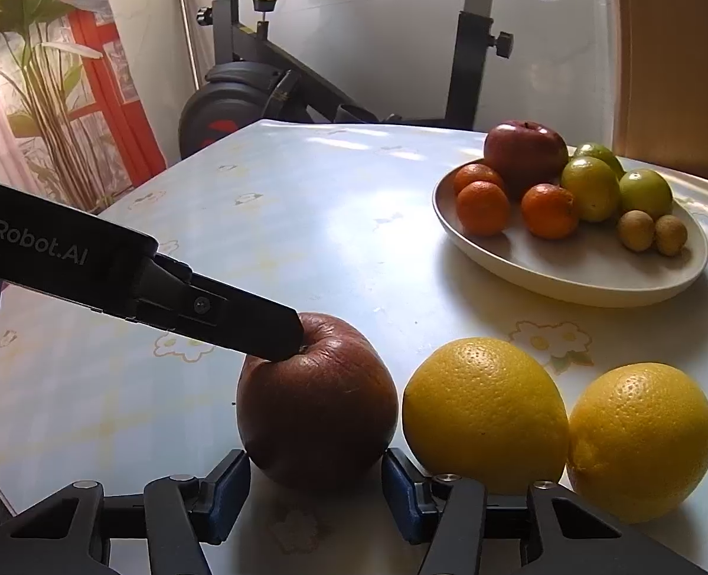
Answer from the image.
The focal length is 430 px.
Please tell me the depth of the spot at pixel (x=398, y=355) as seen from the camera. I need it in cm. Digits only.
21.7

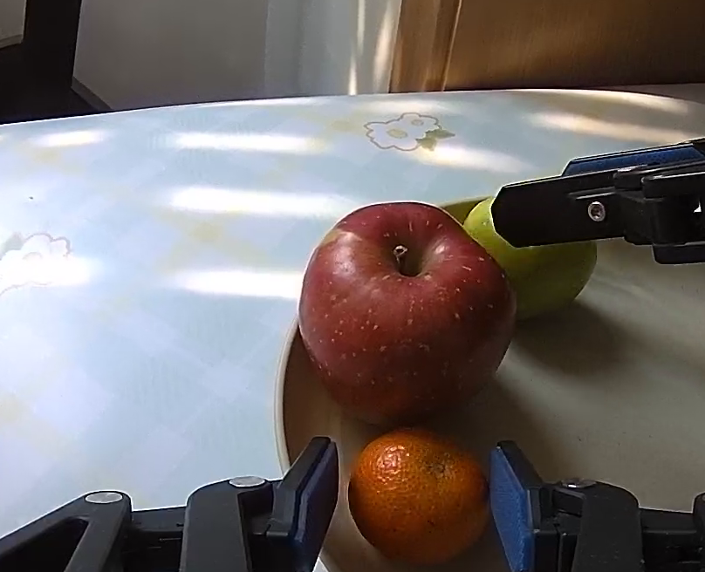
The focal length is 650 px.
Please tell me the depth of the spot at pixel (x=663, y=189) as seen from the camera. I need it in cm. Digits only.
12.5

